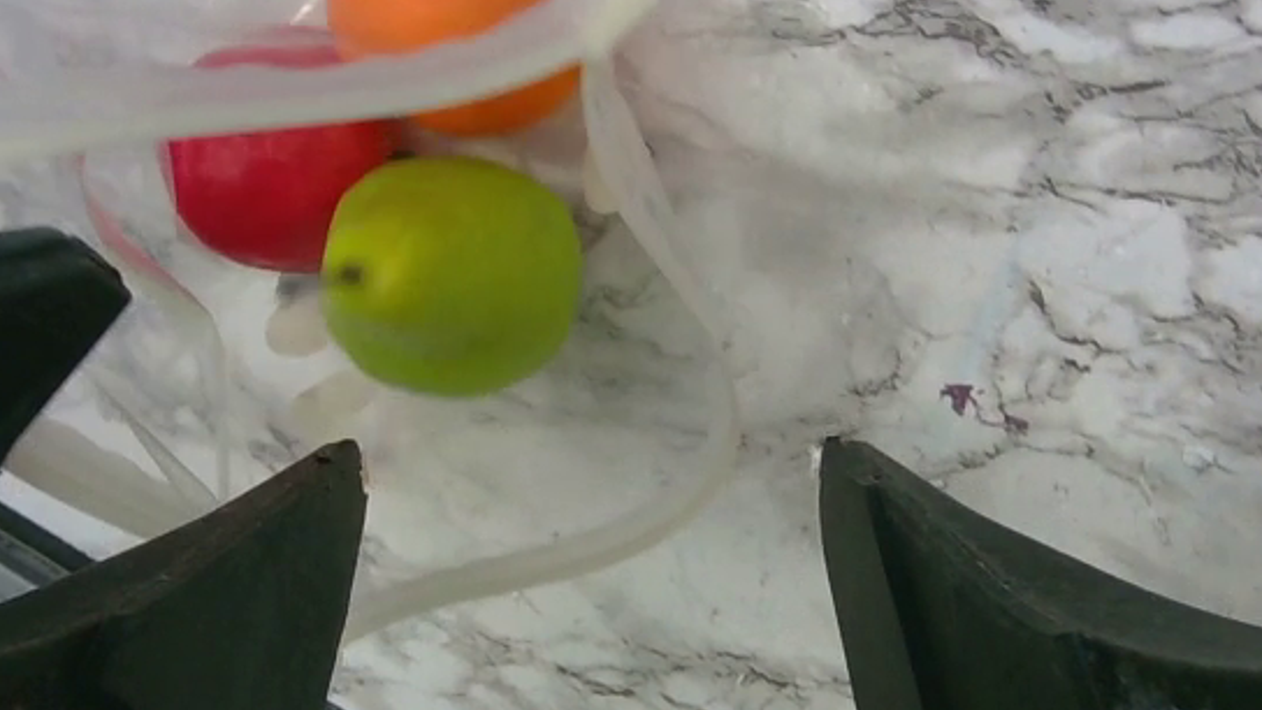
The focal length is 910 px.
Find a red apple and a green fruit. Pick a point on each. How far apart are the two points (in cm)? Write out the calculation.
Red apple: pixel (256, 191), depth ≈ 24.8 cm
Green fruit: pixel (451, 249), depth ≈ 22.5 cm
Offset in the image plane ≈ 6.1 cm
Depth offset = 24.8 − 22.5 = 2.3 cm
Distance = √(offset in the image plane² + depth offset²) = √(6.1² + 2.3²) = 6.5 cm
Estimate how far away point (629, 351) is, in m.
0.300
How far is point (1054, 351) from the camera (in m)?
0.250
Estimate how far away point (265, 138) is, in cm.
24.5
